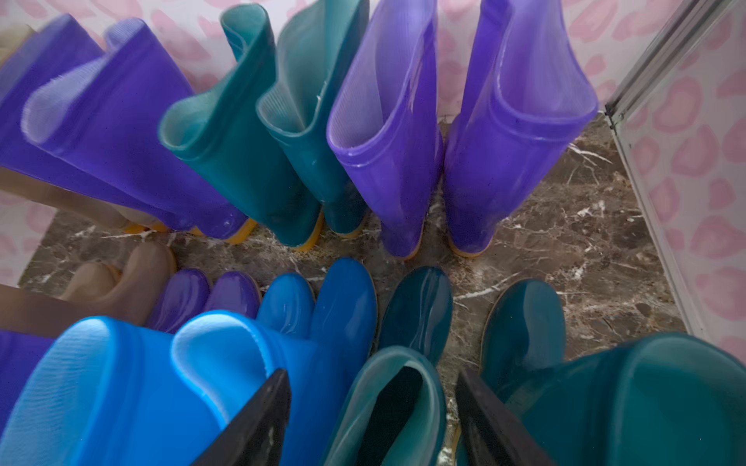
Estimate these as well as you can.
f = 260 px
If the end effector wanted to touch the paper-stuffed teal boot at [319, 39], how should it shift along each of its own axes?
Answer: Left by 0.044m, then up by 0.126m, then forward by 0.201m.
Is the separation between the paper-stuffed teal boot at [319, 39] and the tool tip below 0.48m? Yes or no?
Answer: Yes.
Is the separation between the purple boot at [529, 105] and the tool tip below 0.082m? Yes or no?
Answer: No.
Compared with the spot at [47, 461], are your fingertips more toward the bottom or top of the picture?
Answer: Top.
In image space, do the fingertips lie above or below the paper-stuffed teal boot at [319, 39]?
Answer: Below.
